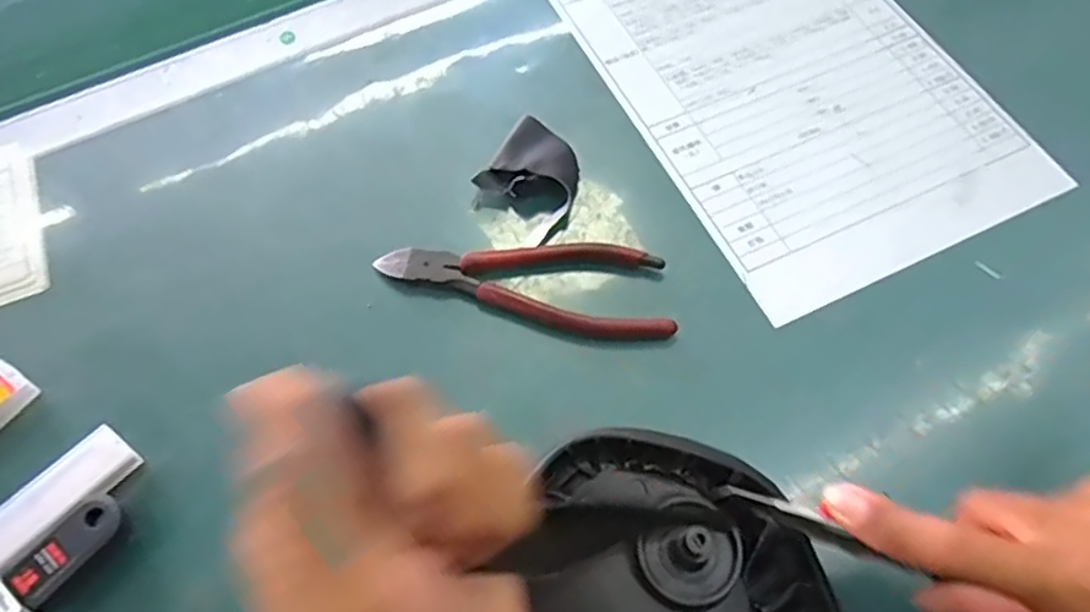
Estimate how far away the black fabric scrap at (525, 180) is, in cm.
40.9
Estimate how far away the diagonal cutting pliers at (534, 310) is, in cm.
38.3
